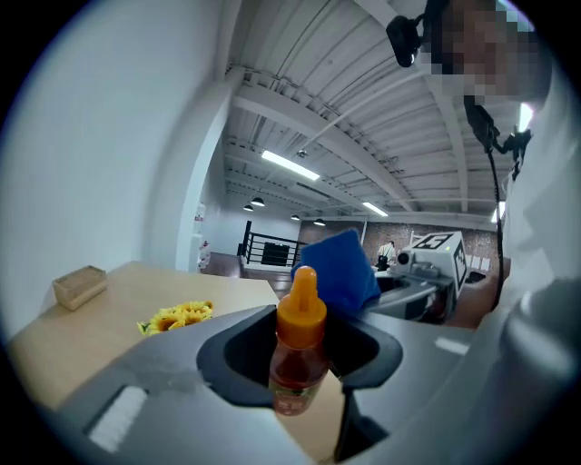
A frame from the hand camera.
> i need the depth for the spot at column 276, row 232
~4.79m
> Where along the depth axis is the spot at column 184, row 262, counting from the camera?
~1.23m
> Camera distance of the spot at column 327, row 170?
~3.25m
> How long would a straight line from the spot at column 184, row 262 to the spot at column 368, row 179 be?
~3.99m
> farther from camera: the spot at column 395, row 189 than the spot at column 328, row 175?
nope
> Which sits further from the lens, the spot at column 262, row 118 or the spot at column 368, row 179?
the spot at column 368, row 179
